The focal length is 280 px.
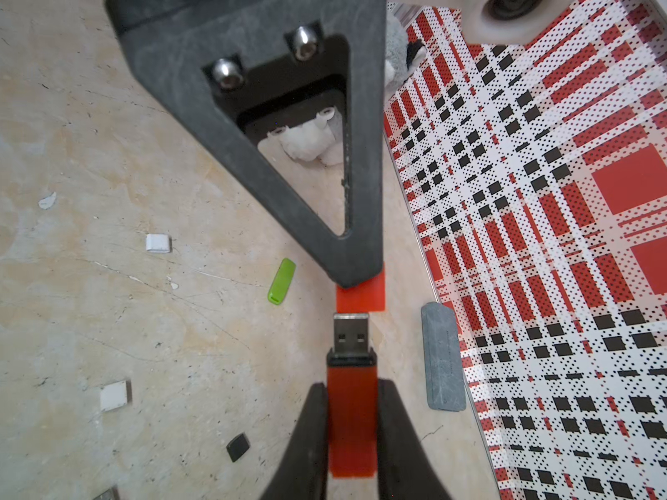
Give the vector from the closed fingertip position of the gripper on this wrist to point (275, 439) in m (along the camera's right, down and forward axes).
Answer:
(-0.066, 0.136, 0.203)

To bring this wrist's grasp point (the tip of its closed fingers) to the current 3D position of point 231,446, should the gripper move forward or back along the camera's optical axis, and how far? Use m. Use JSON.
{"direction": "forward", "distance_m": 0.174}

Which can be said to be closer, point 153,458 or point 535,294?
point 153,458

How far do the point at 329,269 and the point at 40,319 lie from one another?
0.892 feet

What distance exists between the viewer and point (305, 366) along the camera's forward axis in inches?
13.64

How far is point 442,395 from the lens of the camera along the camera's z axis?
428 mm

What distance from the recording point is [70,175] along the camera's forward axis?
0.900 feet

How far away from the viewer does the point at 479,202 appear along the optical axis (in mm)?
549

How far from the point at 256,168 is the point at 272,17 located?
33 mm

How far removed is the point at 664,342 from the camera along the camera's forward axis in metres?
0.354

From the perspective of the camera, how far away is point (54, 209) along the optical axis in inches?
10.18

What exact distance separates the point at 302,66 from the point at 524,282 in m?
0.552

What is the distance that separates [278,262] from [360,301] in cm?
29.4

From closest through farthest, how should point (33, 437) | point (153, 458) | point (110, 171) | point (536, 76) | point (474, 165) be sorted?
point (33, 437)
point (153, 458)
point (110, 171)
point (536, 76)
point (474, 165)

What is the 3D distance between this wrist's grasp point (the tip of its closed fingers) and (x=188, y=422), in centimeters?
23.5

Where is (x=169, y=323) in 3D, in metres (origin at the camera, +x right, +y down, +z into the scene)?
(-0.157, 0.066, 0.280)

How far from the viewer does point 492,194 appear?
0.527 meters

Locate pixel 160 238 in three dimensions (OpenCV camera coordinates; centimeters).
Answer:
(-17.5, -1.1, 29.4)

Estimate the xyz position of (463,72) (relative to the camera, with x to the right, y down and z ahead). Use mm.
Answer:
(270, -342, 560)

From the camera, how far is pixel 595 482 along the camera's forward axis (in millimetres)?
412

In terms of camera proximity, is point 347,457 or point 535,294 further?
point 535,294

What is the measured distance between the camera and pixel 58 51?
305mm

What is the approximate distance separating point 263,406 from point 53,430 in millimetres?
158

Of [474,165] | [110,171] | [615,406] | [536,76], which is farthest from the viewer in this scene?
[474,165]

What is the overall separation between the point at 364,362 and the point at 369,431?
2.0cm

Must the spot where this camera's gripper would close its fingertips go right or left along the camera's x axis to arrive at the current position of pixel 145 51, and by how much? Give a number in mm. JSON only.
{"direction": "left", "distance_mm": 49}

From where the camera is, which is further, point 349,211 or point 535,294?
point 535,294
